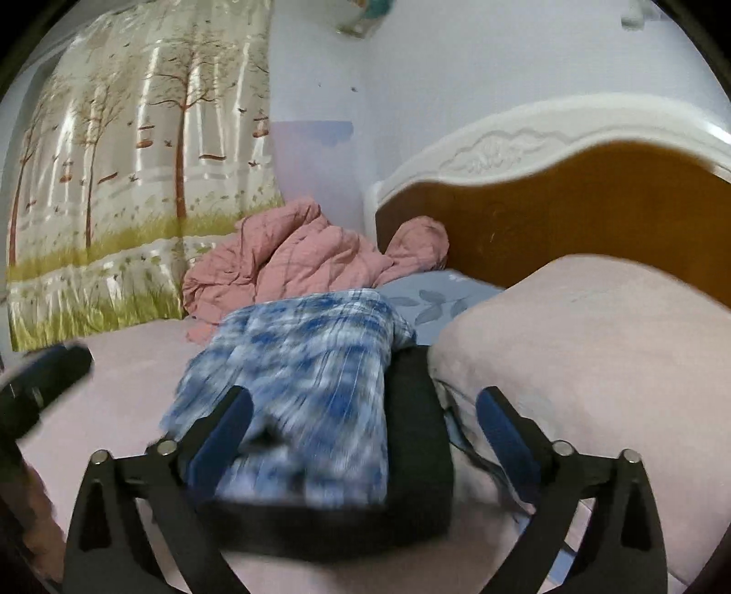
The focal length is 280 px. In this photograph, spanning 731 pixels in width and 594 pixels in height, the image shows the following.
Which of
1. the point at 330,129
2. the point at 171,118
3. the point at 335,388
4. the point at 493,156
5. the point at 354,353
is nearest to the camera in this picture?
the point at 335,388

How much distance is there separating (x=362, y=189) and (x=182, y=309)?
0.905 metres

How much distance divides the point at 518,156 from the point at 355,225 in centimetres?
80.3

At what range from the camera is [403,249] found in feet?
2.310

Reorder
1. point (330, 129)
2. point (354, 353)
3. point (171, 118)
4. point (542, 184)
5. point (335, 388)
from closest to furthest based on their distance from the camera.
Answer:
point (335, 388)
point (354, 353)
point (542, 184)
point (171, 118)
point (330, 129)

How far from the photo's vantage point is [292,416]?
0.474 feet

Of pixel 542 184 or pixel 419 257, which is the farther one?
pixel 419 257

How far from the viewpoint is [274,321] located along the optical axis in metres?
0.257

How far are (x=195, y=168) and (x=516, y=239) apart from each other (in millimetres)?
1110

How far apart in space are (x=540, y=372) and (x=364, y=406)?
0.130 meters

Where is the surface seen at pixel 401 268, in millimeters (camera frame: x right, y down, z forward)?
(89, -98, 673)

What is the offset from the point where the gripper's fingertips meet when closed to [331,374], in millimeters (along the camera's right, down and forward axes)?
(-22, 6, 48)

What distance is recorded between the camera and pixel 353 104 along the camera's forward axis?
3.542 feet

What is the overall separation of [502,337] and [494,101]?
0.659 meters

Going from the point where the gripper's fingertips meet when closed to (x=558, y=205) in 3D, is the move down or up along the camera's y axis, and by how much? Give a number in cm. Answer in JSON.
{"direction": "up", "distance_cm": 23.9}

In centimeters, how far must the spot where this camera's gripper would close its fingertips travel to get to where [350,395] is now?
3.9

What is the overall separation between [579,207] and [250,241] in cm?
79.9

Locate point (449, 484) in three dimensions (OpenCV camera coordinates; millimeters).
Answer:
(52, 108, 143)

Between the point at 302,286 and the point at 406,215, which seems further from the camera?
the point at 406,215

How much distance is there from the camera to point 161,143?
0.727 m

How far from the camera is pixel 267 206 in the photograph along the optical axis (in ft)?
3.325

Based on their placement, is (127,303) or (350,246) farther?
(127,303)

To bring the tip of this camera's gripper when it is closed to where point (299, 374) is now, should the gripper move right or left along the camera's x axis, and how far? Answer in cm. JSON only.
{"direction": "left", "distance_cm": 4.5}

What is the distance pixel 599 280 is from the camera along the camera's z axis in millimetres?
244

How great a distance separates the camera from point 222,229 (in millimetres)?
956

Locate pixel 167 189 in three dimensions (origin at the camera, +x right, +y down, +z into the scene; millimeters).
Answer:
(-742, -447, 795)

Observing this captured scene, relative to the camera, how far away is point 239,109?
2.829 feet
